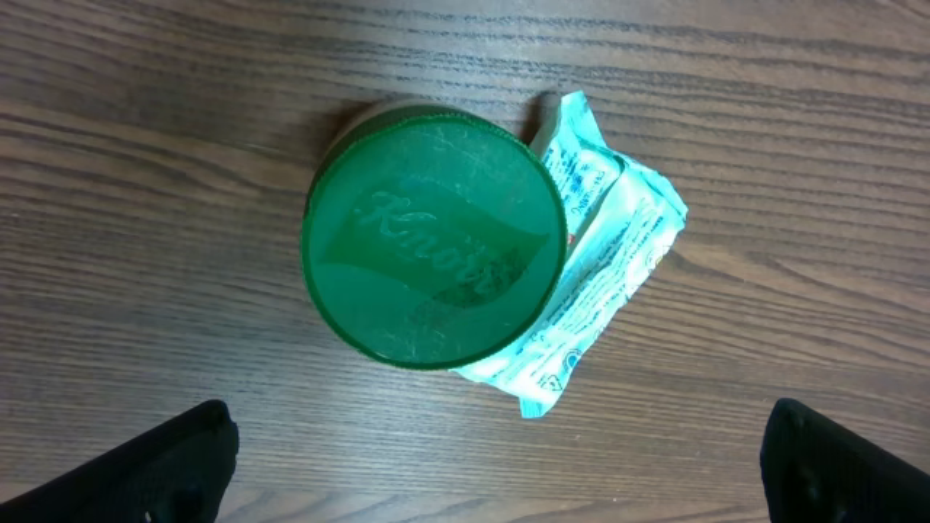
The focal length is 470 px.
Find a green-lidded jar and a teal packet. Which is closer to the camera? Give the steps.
Green-lidded jar: pixel (433, 233), depth ≈ 11.3 cm
Teal packet: pixel (625, 205), depth ≈ 17.6 cm
Depths: 11.3 < 17.6
Closer to the camera: green-lidded jar
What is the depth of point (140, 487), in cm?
6.9
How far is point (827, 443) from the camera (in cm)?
7.6
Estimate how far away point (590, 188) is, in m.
0.175
